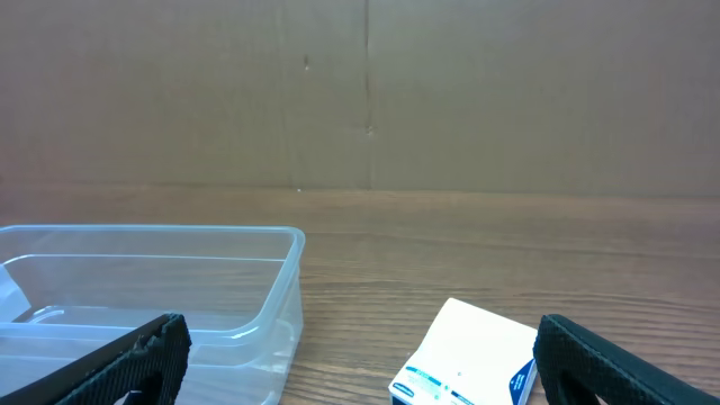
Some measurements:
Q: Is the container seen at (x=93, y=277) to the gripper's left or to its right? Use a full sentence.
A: From the hand's current position, the container is to the left.
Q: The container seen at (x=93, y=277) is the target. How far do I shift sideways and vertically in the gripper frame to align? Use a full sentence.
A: The in-plane displacement from the gripper axis to the container seen at (x=93, y=277) amounts to 11.1 inches left and 6.4 inches down.
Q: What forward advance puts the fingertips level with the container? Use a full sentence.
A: The gripper's remaining advance to be level with the container is 9.6 inches.
